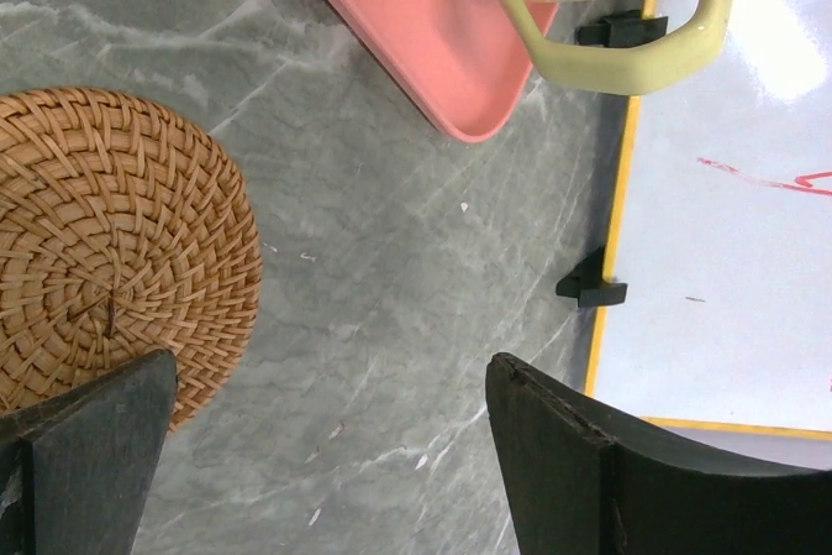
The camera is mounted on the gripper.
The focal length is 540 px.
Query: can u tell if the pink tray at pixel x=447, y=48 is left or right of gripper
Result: right
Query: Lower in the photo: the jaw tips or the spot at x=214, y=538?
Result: the spot at x=214, y=538
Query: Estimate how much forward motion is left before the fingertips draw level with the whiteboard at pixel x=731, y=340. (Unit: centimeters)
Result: 11.7
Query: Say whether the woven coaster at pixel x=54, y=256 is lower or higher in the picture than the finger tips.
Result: higher
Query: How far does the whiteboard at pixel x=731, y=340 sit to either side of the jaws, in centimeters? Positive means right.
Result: +25.1
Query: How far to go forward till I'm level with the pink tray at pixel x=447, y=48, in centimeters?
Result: 12.4
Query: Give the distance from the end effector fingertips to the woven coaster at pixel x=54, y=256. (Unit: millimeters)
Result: 73
